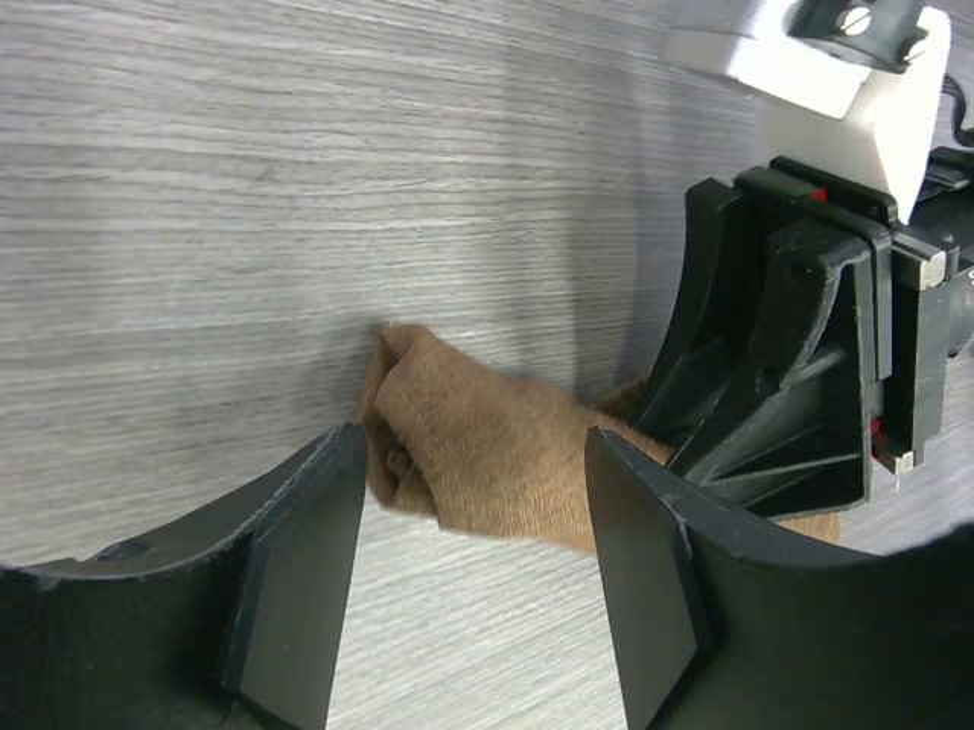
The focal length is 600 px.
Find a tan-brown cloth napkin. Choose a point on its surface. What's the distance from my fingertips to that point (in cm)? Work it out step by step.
Where the fingertips would meet: pixel (475, 441), depth ≈ 14.9 cm
Tan-brown cloth napkin: pixel (475, 447), depth ≈ 18.0 cm
Forward = object depth − fingertip depth = 18.0 − 14.9 = 3.1 cm
Right of the fingertips ≈ -0.1 cm
Down from the fingertips ≈ 0.6 cm
Straight-line distance = √(forward² + right² + down²) = √(3.1² + (-0.1)² + 0.6²) = 3.2 cm
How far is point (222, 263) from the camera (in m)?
0.16
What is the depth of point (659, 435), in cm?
22.3
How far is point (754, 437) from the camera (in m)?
0.19
